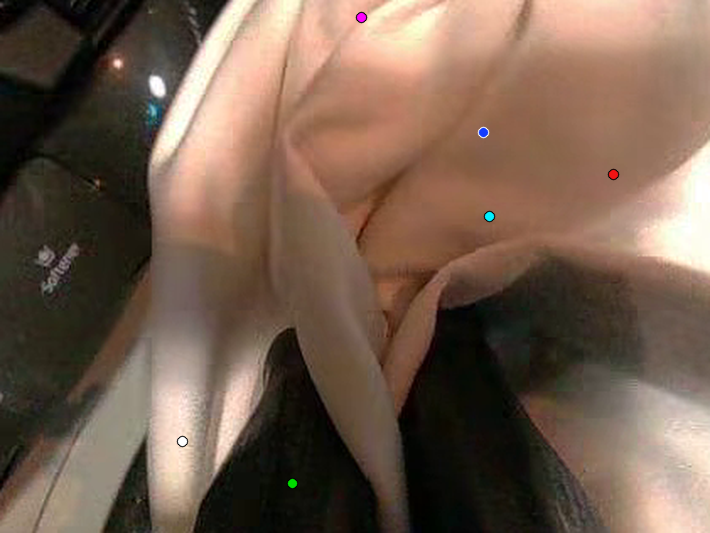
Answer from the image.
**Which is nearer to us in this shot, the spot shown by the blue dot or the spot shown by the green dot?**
the spot shown by the green dot

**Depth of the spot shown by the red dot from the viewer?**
approximately 86 mm

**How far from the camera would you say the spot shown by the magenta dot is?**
approximately 91 mm

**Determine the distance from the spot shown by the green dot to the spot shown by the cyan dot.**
approximately 45 mm

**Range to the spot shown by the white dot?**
approximately 92 mm

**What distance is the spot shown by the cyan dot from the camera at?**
approximately 90 mm

